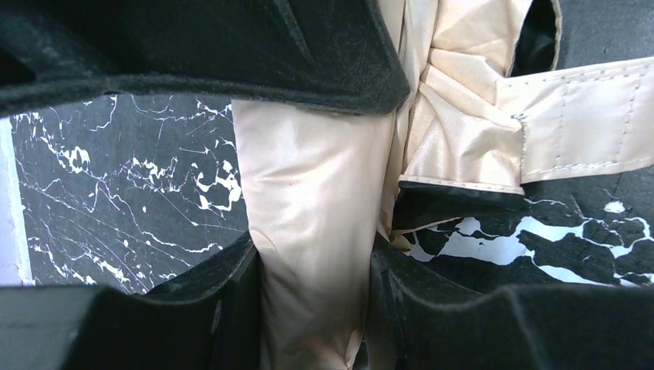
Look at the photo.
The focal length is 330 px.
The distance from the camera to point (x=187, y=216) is 0.225 metres.
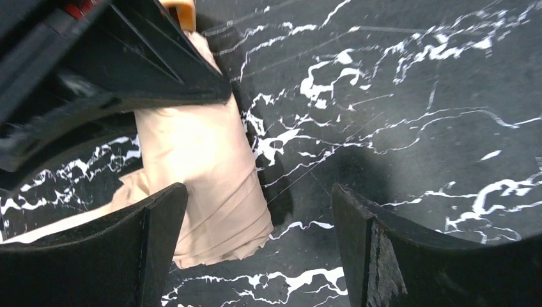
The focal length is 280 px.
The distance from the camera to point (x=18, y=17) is 0.100 metres.
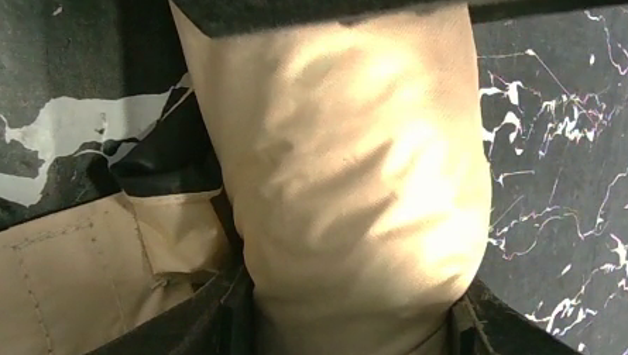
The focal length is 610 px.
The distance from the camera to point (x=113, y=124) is 0.128 metres.
